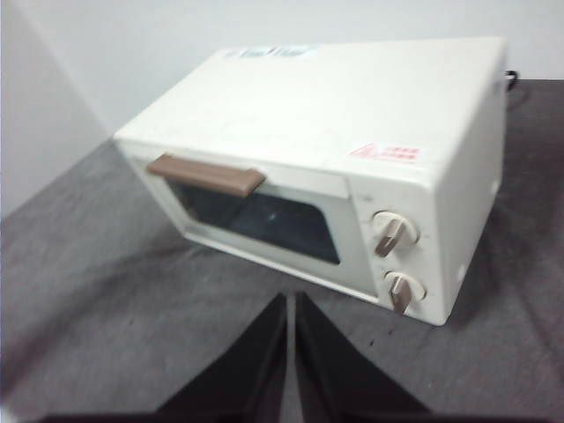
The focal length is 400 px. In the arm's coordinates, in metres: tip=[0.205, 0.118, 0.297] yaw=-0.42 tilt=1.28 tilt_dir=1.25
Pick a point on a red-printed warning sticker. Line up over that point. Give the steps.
Red-printed warning sticker: pixel (385, 152)
Where the gripper would land: below the image
Gap right in the image ≈ 0.051 m
Gap up in the image ≈ 0.170 m
Image right, in the arm's axes = (cos(yaw), sin(yaw)) = (cos(-0.42), sin(-0.42)) = (0.913, -0.408)
Image up, in the arm's axes = (-sin(yaw), cos(yaw)) = (0.408, 0.913)
Move = gap right * image right + gap up * image up = 0.051 * (0.913, -0.408) + 0.170 * (0.408, 0.913) = (0.116, 0.134) m
Target = tip + move = (0.205, 0.118) + (0.116, 0.134) = (0.321, 0.252) m
Distance to move = sqrt(0.116^2 + 0.134^2) = 0.177 m
Already lined up (within 0.02 m)? 0.177 >= 0.02, so no
